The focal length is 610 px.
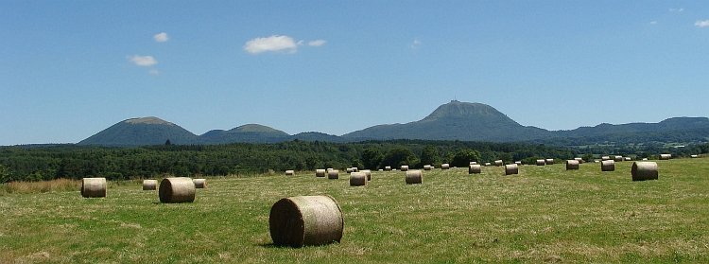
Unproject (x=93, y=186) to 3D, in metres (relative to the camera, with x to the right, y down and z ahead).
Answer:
(-12.86, 2.70, 29.84)

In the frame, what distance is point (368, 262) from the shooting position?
11.8 metres

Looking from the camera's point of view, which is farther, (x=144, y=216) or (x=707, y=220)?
(x=144, y=216)

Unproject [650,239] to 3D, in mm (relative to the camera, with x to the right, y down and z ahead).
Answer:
(6549, 2381, 13406)

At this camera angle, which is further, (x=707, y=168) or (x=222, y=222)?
(x=707, y=168)

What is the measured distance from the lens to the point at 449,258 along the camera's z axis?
12062mm

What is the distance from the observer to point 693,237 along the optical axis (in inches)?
530

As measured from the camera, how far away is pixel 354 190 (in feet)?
108

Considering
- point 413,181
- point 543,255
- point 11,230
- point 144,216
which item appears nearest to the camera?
point 543,255

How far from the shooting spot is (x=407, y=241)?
14.2 meters

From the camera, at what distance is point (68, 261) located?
12469 mm

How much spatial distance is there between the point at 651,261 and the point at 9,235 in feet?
50.9

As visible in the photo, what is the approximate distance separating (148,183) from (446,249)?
28.7 m

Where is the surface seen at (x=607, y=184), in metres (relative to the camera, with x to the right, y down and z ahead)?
(12.58, 2.63, 30.17)

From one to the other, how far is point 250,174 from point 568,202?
1815 inches

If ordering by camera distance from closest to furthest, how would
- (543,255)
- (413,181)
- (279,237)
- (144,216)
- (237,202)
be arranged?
1. (543,255)
2. (279,237)
3. (144,216)
4. (237,202)
5. (413,181)

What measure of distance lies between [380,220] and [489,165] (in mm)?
57409

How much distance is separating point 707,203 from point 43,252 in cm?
1927

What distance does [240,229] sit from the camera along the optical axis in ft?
55.3

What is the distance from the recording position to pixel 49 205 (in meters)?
24.4

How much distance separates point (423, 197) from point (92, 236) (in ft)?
46.7

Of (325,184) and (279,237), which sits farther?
(325,184)

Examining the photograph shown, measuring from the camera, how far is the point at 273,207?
14.5 metres
